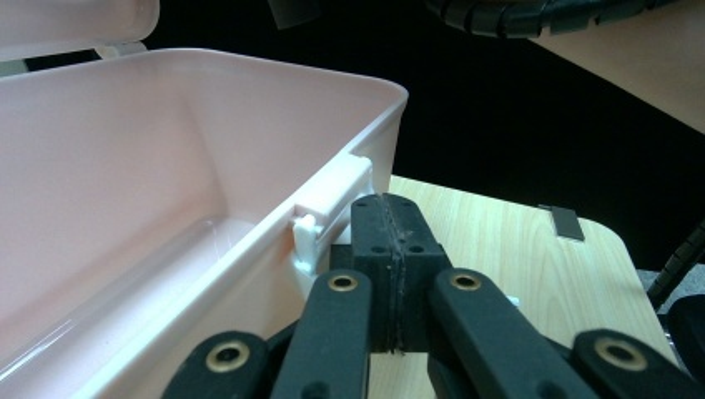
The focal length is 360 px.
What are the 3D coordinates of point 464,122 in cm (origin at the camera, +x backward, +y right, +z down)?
(-71.7, 22.8, -15.3)

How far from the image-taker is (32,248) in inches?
7.04

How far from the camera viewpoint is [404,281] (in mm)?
73

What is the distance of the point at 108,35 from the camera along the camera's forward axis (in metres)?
0.186

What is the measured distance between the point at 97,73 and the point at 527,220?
327 mm

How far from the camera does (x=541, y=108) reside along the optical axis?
2.150 feet

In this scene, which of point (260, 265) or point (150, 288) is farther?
point (150, 288)

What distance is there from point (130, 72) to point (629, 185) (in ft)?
2.636

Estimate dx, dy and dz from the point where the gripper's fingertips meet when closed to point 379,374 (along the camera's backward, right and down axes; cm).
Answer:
(-7.5, 0.5, 8.6)

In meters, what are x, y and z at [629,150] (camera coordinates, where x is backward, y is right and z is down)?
(-0.642, 0.502, -0.087)

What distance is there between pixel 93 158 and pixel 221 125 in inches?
3.05

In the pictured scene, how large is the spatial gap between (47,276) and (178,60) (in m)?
0.142

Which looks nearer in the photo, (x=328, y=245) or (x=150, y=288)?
(x=328, y=245)

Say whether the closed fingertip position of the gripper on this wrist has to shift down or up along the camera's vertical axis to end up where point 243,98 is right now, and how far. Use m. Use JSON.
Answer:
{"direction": "up", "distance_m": 0.070}

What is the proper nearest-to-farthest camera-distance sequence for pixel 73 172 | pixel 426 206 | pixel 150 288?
pixel 73 172
pixel 150 288
pixel 426 206

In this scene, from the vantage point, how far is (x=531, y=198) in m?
0.751

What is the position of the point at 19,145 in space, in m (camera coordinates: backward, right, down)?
(-0.163, -0.151, -0.024)

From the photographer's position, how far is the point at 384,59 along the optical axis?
712 mm

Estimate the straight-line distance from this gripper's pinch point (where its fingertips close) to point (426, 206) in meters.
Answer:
0.220

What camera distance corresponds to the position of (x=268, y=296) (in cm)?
8.2

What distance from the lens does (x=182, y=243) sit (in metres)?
0.258

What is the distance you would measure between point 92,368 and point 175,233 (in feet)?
0.340

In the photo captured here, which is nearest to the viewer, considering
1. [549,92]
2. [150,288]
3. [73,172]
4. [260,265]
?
[260,265]

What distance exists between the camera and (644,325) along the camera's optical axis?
0.227 m

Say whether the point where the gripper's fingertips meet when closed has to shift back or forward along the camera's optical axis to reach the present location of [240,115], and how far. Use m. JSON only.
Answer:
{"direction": "forward", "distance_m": 0.122}

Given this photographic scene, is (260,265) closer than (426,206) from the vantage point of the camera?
Yes

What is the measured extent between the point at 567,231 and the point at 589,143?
0.457 meters
